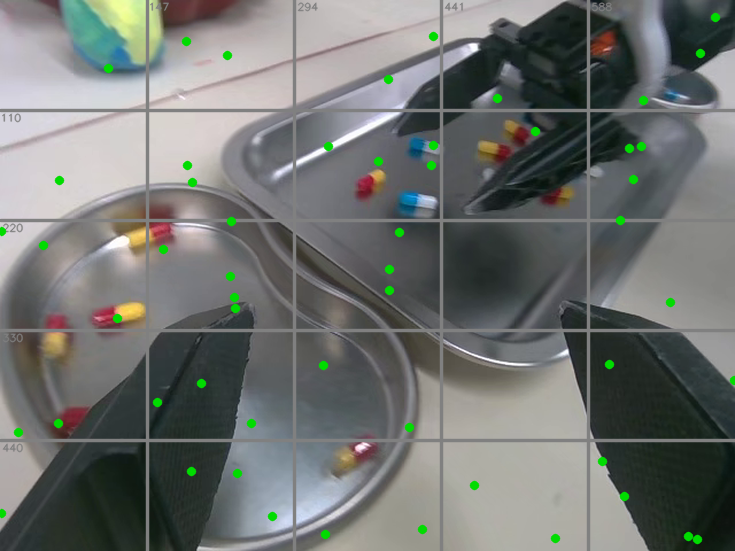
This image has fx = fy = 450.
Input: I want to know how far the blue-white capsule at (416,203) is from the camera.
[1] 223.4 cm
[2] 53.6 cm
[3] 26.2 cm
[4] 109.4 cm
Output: [3]
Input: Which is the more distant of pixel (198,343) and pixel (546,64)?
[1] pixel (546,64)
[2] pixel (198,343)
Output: [1]
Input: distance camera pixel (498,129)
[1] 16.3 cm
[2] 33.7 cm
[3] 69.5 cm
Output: [2]
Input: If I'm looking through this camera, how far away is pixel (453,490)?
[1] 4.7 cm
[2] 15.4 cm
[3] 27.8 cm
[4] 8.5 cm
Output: [2]
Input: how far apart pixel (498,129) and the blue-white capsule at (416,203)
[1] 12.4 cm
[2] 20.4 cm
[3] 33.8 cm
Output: [1]
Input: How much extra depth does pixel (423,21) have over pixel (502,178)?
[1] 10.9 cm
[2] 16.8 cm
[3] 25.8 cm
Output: [3]
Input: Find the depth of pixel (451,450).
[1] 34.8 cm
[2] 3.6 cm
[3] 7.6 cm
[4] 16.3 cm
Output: [4]
